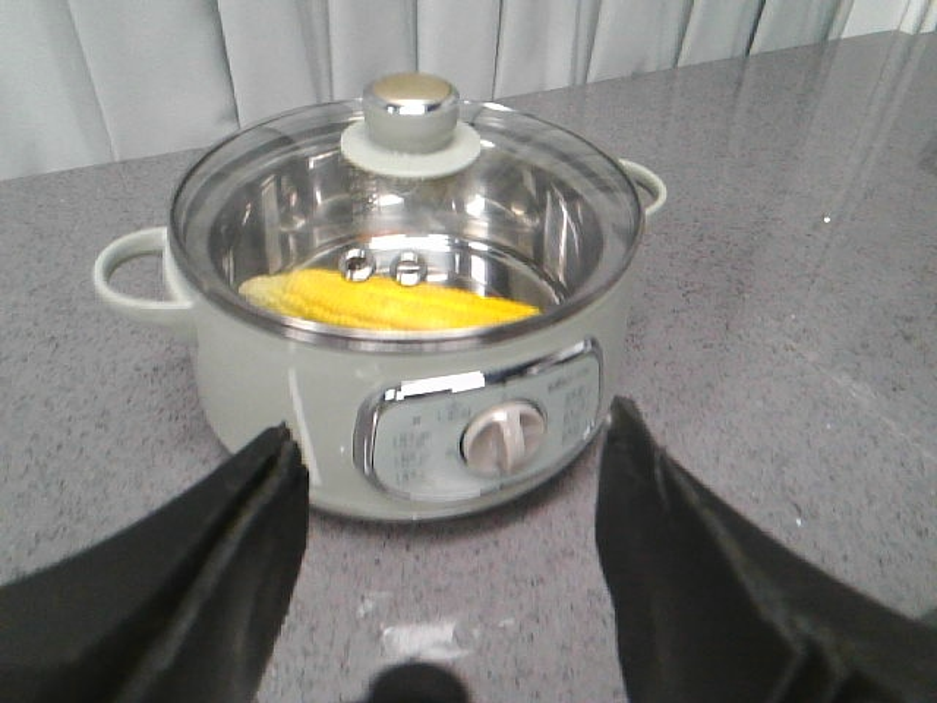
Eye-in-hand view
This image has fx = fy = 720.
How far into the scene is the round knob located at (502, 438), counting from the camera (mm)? I'd estimate 300 millimetres.
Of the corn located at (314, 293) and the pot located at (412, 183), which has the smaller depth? The closer one is the pot.
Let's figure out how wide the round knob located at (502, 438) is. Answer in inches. Around 1.5 inches across.
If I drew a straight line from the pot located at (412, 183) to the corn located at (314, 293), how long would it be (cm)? That's roughly 9.0 centimetres.
